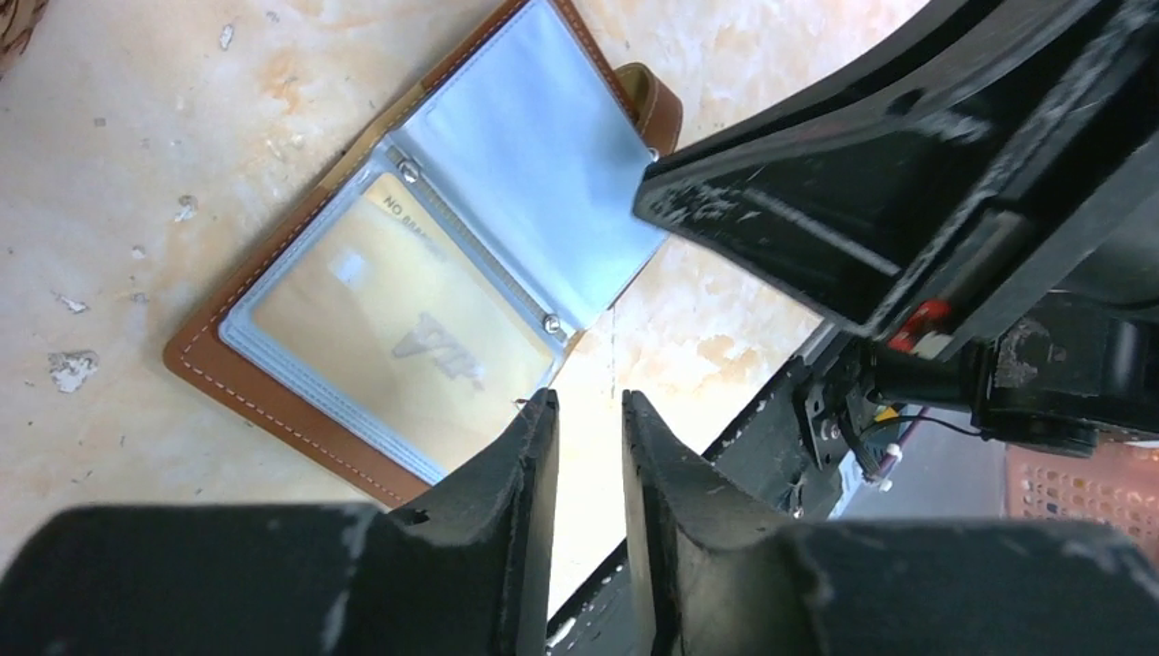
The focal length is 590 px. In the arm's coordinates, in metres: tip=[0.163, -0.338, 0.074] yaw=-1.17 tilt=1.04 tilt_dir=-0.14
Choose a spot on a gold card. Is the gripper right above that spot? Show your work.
Gold card: at (397, 321)
Where the gripper would land: (479, 383)
Gap right in the image ≈ -0.028 m
Gap up in the image ≈ 0.021 m
Image right, in the arm's axes = (cos(yaw), sin(yaw)) = (cos(-1.17), sin(-1.17)) = (0.390, -0.921)
Image up, in the arm's axes = (-sin(yaw), cos(yaw)) = (0.921, 0.390)
Move = gap right × image right + gap up × image up = -0.028 × (0.390, -0.921) + 0.021 × (0.921, 0.390) = (0.008, 0.034) m
New position = tip + move = (0.163, -0.338) + (0.008, 0.034) = (0.171, -0.304) m
Distance to move = √(0.008² + 0.034²) = 0.035 m
Lined up (within 0.02 m)? 0.035 ≥ 0.02, so no
